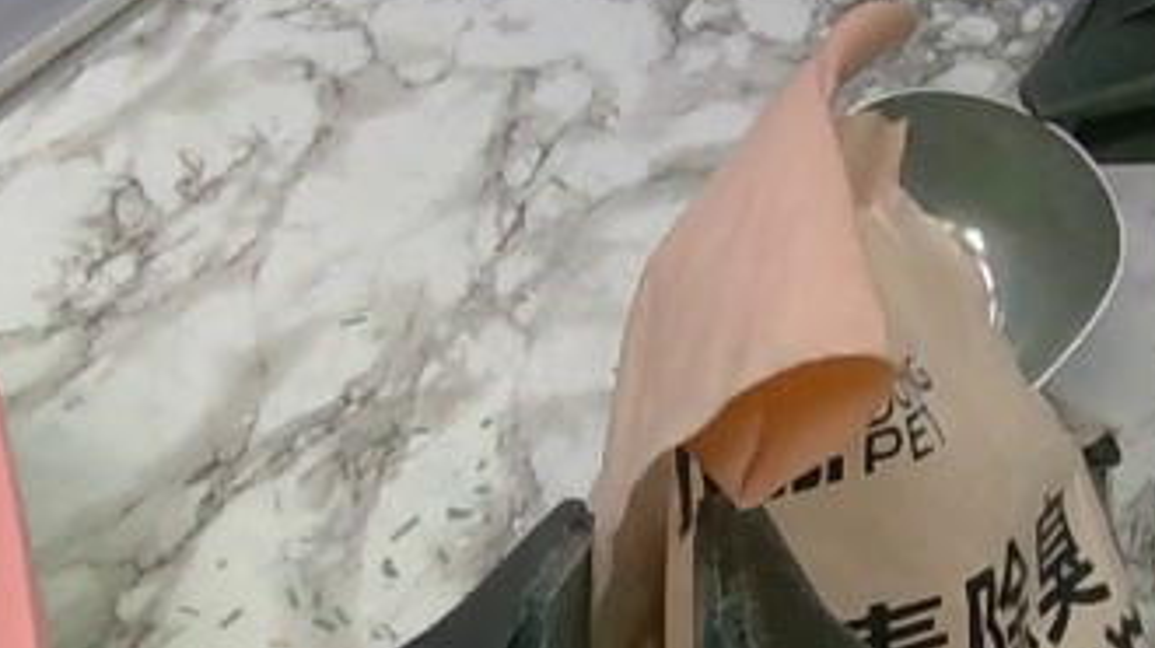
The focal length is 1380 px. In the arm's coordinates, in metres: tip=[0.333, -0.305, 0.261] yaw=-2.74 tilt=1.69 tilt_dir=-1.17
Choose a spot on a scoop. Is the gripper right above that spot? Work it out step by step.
Scoop: pixel (1002, 222)
Going straight down, the gripper lands at: (649, 528)
Gap right in the image ≈ 0.085 m
Gap up in the image ≈ 0.182 m
Image right, in the arm's axes = (cos(yaw), sin(yaw)) = (cos(-2.74), sin(-2.74)) = (-0.920, -0.391)
Image up, in the arm's axes = (-sin(yaw), cos(yaw)) = (0.391, -0.920)
Move = gap right * image right + gap up * image up = 0.085 * (-0.920, -0.391) + 0.182 * (0.391, -0.920) = (-0.007, -0.201) m
Target = tip + move = (0.333, -0.305) + (-0.007, -0.201) = (0.326, -0.506) m
Distance to move = sqrt((-0.007)^2 + (-0.201)^2) = 0.201 m
Lined up (within 0.02 m)? 0.201 >= 0.02, so no
